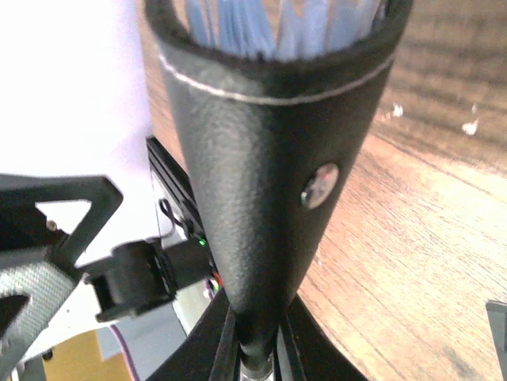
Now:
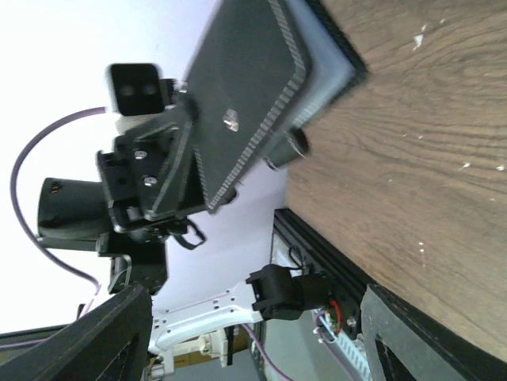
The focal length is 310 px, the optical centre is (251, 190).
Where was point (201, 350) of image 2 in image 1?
hidden
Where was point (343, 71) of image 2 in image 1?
moved
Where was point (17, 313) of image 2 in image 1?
out of view
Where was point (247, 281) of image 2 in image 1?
[86, 277]
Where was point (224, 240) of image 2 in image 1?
hidden
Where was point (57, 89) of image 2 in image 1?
out of view
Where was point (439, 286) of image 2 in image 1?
[340, 298]
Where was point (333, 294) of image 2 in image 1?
[216, 264]
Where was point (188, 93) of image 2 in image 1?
moved
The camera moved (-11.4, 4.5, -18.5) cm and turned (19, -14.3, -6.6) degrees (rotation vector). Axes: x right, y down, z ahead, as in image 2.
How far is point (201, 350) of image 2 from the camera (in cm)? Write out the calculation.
Same point in image 1: hidden, so can't triangulate
Depth by eye ≈ 142.1 cm
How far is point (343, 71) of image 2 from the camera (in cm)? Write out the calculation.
Same point in image 1: it moved, so can't triangulate
Depth by eye ≈ 10.3 cm
